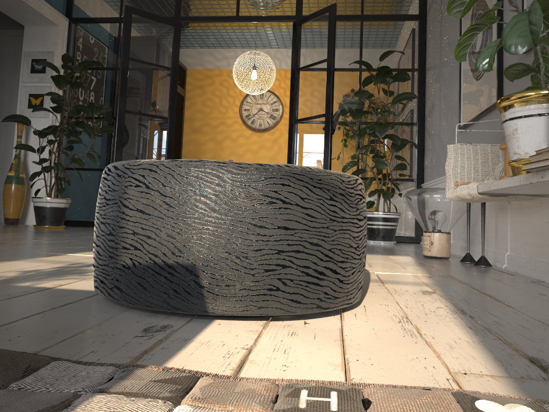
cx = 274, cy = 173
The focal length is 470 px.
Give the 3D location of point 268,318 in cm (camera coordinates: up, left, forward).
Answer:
(-32, 1, 104)

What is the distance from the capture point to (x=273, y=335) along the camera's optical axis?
912 mm

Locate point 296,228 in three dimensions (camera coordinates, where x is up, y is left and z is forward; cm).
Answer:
(-12, -5, 101)

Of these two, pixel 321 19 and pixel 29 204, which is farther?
pixel 29 204

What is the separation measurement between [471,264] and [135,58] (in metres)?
3.83

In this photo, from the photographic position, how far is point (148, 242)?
1.00m

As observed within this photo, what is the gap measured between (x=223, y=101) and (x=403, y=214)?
4116mm

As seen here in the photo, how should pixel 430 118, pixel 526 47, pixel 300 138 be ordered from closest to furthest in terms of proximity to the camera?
1. pixel 526 47
2. pixel 430 118
3. pixel 300 138

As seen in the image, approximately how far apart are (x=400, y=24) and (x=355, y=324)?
4.55 m

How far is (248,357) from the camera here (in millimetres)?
772

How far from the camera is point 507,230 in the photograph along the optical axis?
8.04 ft

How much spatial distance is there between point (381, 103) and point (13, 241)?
3.59m

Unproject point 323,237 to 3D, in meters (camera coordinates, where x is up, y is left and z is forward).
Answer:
(-0.14, -0.11, 1.04)

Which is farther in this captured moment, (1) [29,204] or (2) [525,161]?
(1) [29,204]

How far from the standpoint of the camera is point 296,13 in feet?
16.8

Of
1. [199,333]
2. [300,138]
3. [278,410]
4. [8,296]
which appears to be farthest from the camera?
[300,138]

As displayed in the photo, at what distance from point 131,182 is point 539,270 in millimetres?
1803

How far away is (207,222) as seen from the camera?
3.18 ft

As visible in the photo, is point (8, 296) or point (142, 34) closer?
point (8, 296)

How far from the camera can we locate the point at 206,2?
5.29 m

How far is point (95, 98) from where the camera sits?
5345 mm

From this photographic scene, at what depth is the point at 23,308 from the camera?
1.04 meters

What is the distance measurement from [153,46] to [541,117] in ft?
14.2
